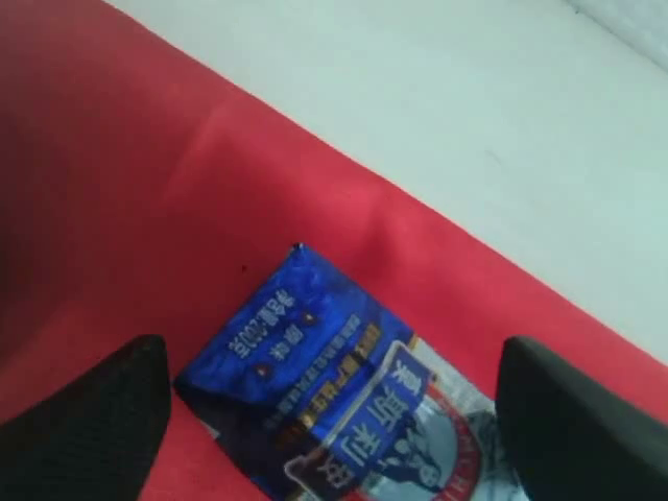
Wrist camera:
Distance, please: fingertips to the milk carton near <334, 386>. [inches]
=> 0.2 inches
